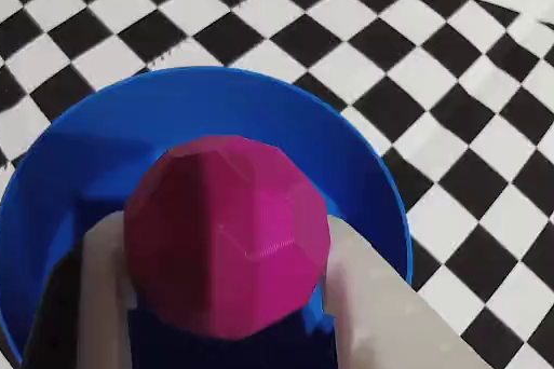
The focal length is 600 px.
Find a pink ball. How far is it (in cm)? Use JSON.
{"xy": [228, 238], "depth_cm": 9.0}
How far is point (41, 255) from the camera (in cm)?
16.1
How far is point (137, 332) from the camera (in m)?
0.158
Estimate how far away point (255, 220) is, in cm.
9.2
